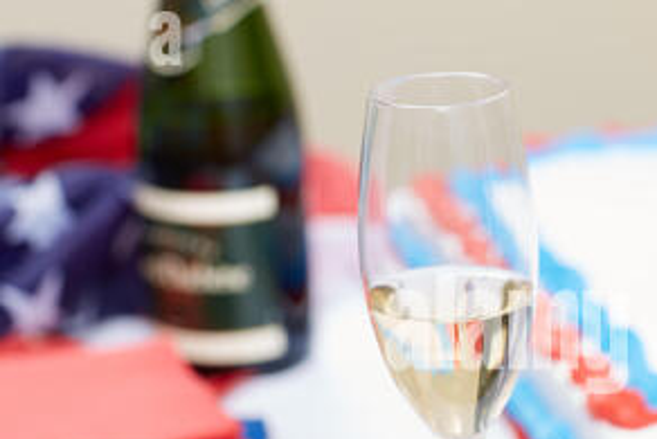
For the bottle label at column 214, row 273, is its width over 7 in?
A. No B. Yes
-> A
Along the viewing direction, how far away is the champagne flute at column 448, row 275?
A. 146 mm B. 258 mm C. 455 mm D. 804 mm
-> D
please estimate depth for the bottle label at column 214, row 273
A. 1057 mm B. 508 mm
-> A
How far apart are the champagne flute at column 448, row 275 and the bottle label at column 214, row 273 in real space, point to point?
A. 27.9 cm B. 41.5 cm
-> A
